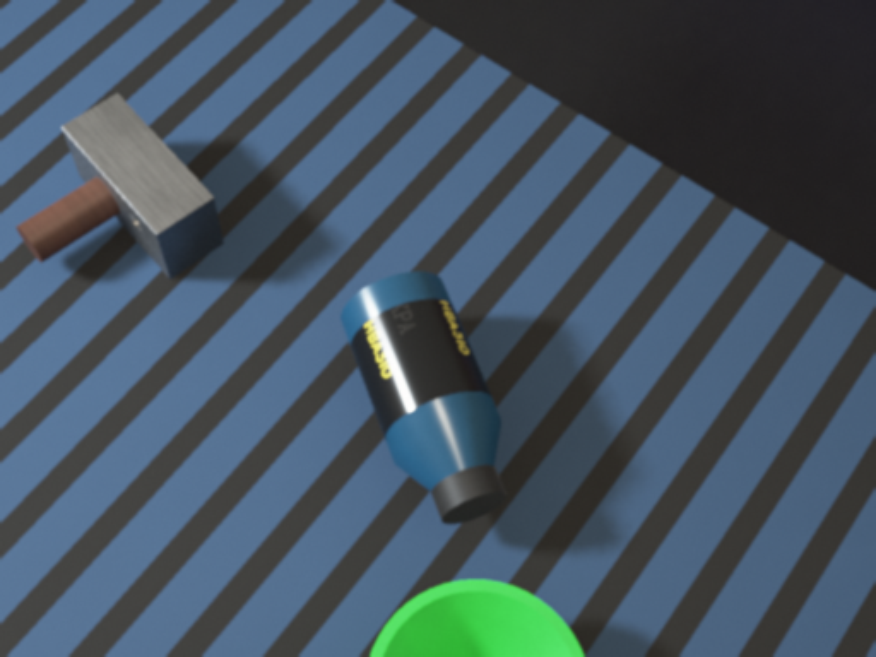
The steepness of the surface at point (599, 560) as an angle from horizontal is 0 deg.
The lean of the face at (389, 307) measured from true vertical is 75 deg.
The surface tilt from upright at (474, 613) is 40 deg.
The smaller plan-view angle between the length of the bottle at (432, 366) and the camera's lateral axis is 70 deg.
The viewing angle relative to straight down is 28 deg.
